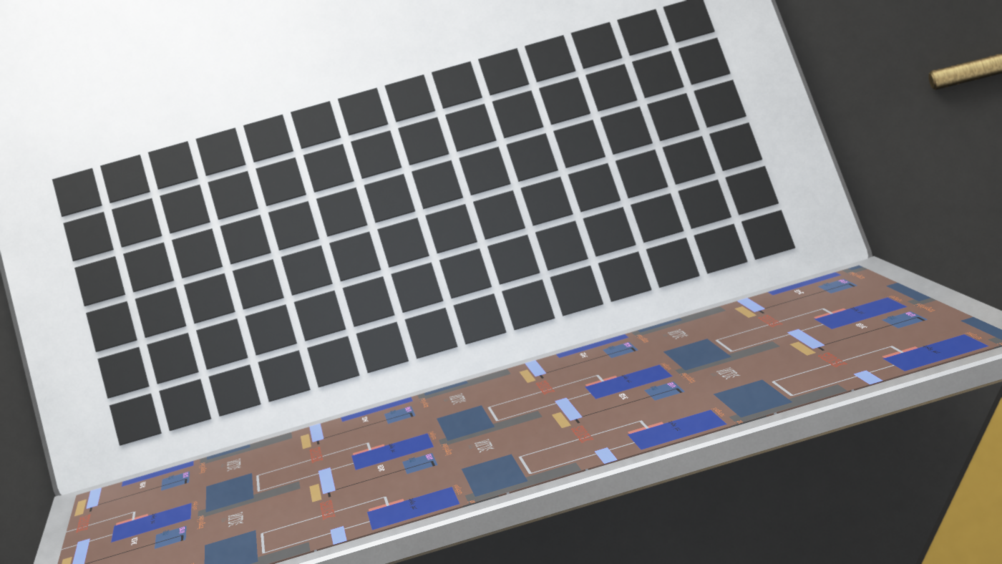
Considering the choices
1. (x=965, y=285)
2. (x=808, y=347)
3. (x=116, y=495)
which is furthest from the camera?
(x=965, y=285)

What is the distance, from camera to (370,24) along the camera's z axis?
0.90 m

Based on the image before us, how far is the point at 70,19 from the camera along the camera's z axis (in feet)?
2.97

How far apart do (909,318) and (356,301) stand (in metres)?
0.22

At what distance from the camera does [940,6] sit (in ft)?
3.00

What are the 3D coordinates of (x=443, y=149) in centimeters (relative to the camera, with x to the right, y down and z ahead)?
(-2.2, -5.1, 88.2)

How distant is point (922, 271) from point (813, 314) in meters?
0.10

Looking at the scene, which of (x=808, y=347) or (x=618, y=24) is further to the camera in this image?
(x=618, y=24)

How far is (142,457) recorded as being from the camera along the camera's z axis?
0.84m

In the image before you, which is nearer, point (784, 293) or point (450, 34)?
point (784, 293)

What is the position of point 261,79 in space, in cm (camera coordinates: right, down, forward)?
(-9.3, -7.9, 89.5)

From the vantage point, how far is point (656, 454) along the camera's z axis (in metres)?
0.67

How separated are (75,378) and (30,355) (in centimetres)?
2.0

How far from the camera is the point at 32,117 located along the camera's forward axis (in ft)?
2.92

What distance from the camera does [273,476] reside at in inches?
30.40

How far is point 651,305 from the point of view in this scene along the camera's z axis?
0.86m
